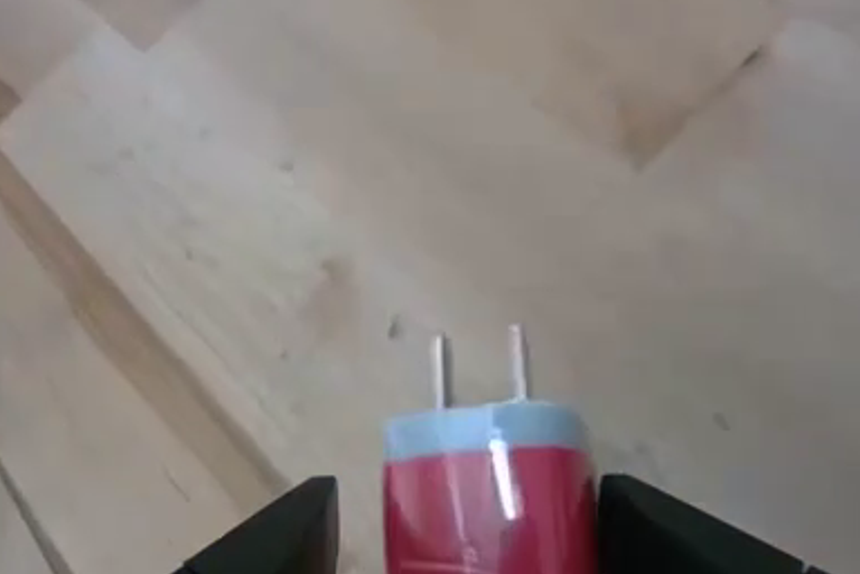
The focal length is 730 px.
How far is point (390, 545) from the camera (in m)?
0.096
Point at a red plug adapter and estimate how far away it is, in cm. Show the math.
Location: (493, 566)
Edges: (387, 507), (592, 494)
Apparent size = √((592 - 387)² + (507 - 494)²) = 205 px
Physical size ≈ 2.7 cm
Distance = focal length × physical size / apparent size = 730 × 2.7 / 205 = 9.6 cm
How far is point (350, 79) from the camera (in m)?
0.162
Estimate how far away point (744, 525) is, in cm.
10.9
